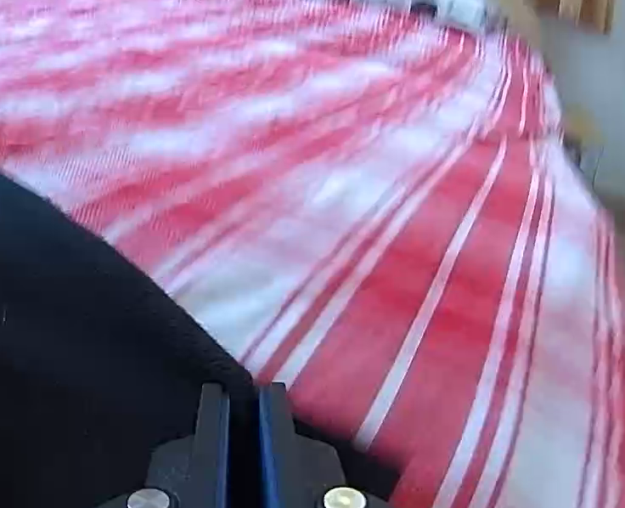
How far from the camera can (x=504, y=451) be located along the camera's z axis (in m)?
0.201

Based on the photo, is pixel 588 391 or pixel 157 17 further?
pixel 157 17

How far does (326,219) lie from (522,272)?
0.419ft

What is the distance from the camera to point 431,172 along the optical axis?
1.368ft

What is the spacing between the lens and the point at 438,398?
0.216 m

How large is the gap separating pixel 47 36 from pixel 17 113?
0.478 meters

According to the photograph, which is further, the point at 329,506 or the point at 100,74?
the point at 100,74

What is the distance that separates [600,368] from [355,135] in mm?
303

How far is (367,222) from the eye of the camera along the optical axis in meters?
0.318

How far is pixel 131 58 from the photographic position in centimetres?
66.2

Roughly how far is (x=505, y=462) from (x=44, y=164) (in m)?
0.323

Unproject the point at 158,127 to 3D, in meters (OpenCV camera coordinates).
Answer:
(-0.131, -0.111, 0.427)

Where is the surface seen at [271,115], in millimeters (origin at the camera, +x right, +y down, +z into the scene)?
(-39, -137, 503)

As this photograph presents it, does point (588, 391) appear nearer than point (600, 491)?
No

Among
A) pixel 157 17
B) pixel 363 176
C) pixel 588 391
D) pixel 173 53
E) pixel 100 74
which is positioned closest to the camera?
pixel 588 391

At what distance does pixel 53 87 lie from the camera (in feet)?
1.617

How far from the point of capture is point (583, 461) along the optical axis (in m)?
0.203

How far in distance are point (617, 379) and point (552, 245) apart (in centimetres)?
12.2

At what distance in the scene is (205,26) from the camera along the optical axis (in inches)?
34.85

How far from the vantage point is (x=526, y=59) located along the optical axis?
1301 millimetres

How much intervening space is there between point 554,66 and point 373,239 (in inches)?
70.61

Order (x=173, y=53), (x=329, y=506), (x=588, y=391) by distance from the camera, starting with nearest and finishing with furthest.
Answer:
(x=329, y=506), (x=588, y=391), (x=173, y=53)

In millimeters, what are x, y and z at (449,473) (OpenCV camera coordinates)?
(56, 85, 188)
